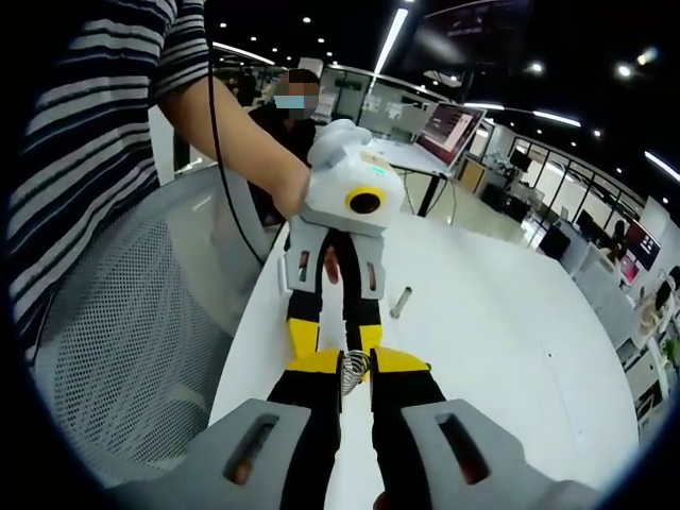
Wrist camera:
The surface at (462, 216) lies at roughly 3.3 m from the camera.
When the spring at (353, 372) and the surface at (497, 129) are compared by camera distance, the farther is the surface at (497, 129).
Between the surface at (486, 248) and the surface at (273, 326), the lens is nearest to the surface at (273, 326).
Given the surface at (478, 226) and the surface at (378, 356), the farther one from the lens is the surface at (478, 226).
The surface at (478, 226) lies at a distance from the spring at (353, 372) of about 3.6 m.
The distance from the camera to the surface at (413, 89) is 4.6 m.
Going straight from the surface at (273, 326) to the surface at (486, 248) covers 0.7 m.
Between the surface at (497, 129) and the surface at (413, 89), the distance is 2.5 m.
